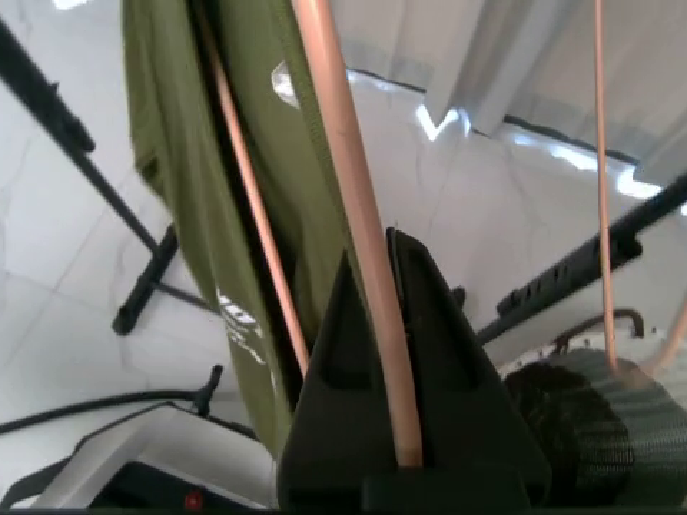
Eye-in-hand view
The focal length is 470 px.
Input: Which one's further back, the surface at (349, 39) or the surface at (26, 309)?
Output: the surface at (349, 39)
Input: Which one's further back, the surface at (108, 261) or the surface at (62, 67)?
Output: the surface at (62, 67)
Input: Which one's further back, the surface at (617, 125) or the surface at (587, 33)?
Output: the surface at (617, 125)
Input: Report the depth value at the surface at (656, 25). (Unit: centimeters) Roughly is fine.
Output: 95 centimetres
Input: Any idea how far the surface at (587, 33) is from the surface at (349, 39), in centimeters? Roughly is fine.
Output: 60 centimetres
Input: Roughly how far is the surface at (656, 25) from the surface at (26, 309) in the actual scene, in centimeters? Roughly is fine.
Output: 153 centimetres
